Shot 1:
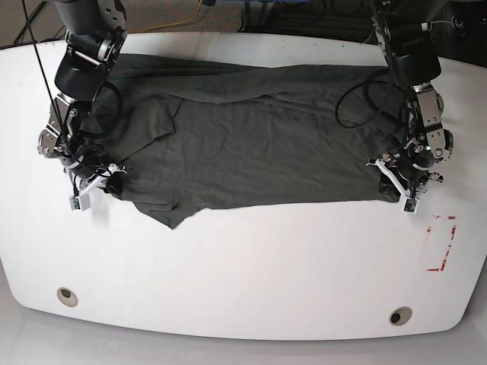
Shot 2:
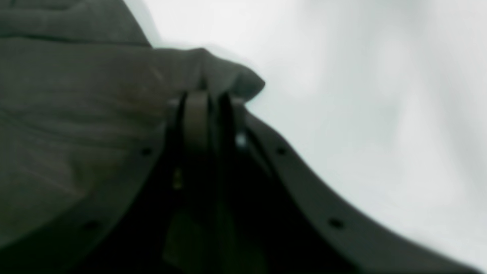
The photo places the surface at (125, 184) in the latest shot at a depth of 6.8 cm.
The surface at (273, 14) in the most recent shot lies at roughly 14.2 cm from the camera.
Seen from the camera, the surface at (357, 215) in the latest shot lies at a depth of 6.4 cm.
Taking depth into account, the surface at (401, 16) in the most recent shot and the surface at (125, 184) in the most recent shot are 14.1 cm apart.
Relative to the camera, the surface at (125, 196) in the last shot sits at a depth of 6.4 cm.
